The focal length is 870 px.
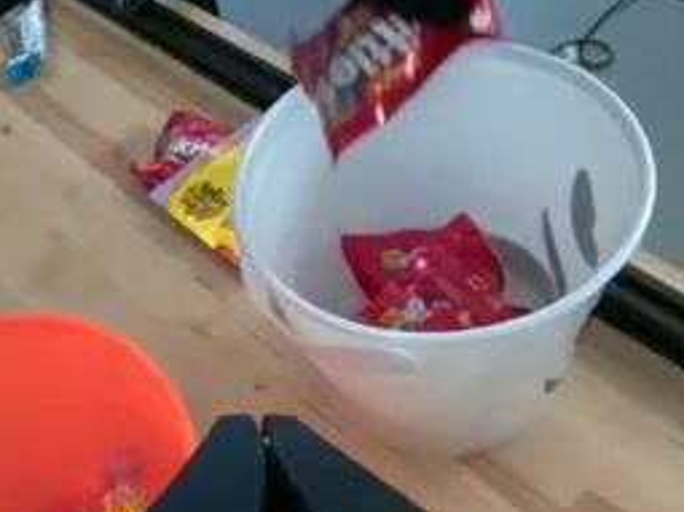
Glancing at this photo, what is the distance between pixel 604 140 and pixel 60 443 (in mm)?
241

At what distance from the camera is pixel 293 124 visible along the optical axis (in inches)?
14.18

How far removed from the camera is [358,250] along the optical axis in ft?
1.37

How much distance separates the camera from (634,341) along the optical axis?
0.41 m

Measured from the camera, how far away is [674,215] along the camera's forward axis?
1.55 metres

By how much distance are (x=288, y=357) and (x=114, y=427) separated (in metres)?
0.11

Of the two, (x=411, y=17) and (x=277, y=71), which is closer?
(x=411, y=17)

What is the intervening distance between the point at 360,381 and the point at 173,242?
18.9cm

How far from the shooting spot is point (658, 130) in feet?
5.51

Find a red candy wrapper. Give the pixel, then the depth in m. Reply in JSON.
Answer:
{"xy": [387, 60], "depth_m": 0.295}

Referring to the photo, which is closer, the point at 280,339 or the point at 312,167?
the point at 312,167

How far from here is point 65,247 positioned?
0.47 metres

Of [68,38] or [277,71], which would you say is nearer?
[277,71]

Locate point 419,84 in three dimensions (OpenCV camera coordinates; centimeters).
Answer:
(2.4, -5.6, 30.0)

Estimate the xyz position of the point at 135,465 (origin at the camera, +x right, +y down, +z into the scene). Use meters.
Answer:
(-0.082, 0.083, 0.335)

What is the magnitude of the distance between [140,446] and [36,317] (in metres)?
0.07

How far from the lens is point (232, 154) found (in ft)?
1.60

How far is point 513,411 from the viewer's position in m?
0.35
